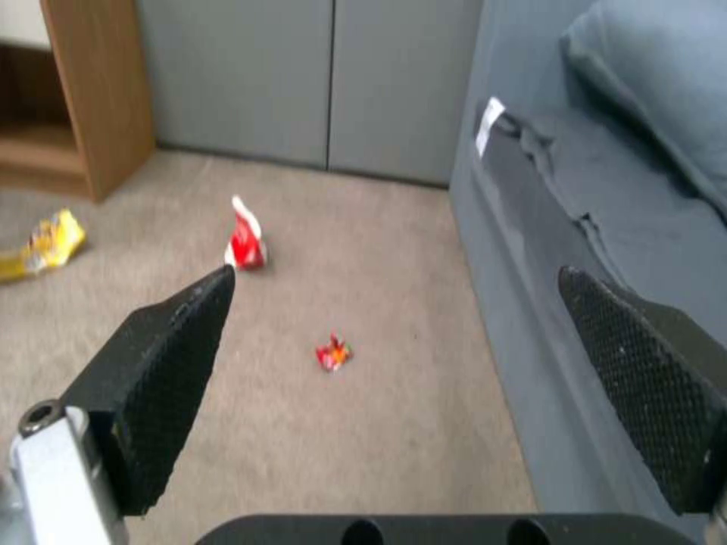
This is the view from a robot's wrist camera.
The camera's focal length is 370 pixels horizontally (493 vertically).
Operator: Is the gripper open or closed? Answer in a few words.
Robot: It is wide open.
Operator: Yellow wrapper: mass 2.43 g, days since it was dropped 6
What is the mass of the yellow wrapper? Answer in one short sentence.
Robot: The yellow wrapper has a mass of 2.43 g.
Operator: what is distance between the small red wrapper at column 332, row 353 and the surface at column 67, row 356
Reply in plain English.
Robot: About 444 mm.
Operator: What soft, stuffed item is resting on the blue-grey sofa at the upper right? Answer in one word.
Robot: Cushion
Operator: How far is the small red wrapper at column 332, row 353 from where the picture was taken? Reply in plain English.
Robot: Roughly 678 mm from the viewpoint.
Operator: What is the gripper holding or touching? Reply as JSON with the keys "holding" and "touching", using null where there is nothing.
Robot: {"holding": null, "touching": null}
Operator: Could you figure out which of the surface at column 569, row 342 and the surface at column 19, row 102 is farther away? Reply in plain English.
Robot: The farther one is the surface at column 19, row 102.
